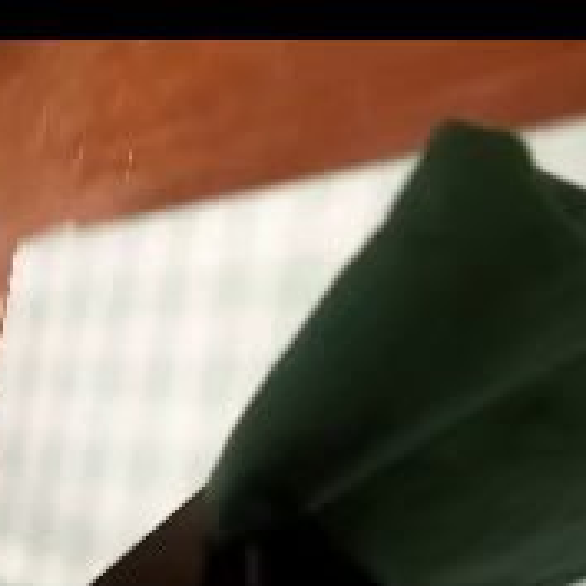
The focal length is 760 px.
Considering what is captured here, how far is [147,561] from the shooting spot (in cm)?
13.8

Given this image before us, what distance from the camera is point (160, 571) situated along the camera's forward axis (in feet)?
0.44

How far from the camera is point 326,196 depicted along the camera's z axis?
61.3 cm

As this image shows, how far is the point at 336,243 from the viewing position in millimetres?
595

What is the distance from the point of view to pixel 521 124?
20.65 inches

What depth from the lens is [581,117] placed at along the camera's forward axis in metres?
0.50

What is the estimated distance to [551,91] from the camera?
1.691ft
